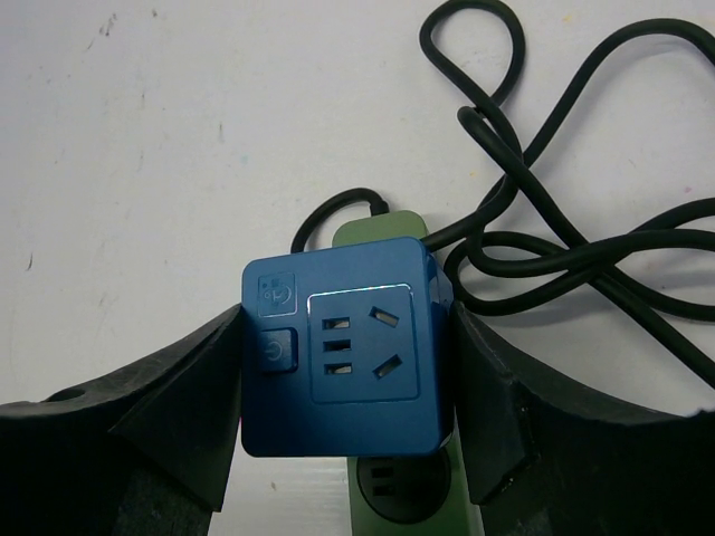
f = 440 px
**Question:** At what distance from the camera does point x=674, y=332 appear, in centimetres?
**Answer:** 16.0

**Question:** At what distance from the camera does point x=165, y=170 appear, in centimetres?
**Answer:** 26.5

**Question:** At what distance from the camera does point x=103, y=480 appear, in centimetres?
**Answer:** 6.9

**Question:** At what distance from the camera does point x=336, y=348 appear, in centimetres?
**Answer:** 12.2

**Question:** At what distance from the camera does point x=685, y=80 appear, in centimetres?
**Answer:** 19.8

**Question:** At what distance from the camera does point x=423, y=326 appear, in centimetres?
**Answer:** 11.3

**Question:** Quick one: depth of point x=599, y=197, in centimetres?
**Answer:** 19.3

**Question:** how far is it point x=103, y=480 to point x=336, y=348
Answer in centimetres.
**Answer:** 6.4

